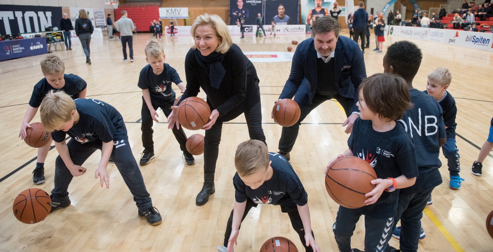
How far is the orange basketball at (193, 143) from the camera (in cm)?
401.6
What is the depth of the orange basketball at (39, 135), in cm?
344.1
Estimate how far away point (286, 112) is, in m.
3.28
